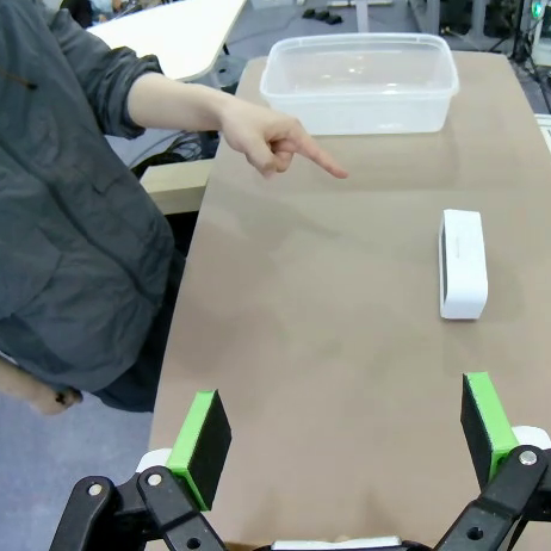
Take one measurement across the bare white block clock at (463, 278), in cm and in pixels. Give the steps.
Real size ≈ 14.1 cm
Endpoints: (463, 210), (463, 320)
Size in the image = 320 - 210 = 110 px
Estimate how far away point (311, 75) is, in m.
0.812
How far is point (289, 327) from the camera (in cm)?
54.9
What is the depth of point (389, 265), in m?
0.589
